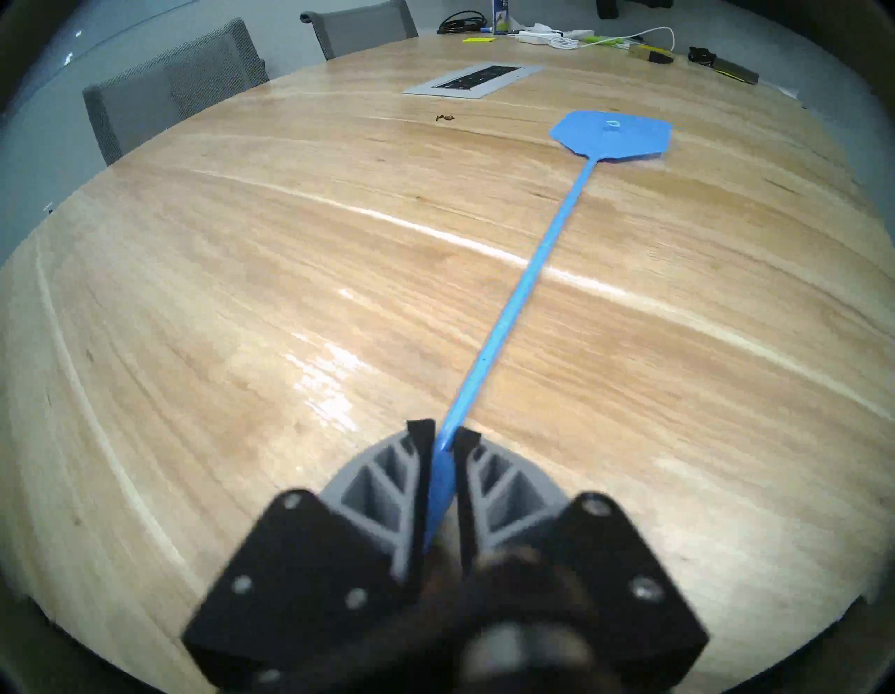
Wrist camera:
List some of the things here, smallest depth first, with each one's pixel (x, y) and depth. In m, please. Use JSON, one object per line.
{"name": "gray mesh chair", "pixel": [338, 34], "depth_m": 0.823}
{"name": "blue can", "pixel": [501, 25], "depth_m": 0.891}
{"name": "black cable", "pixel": [450, 25], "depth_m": 1.034}

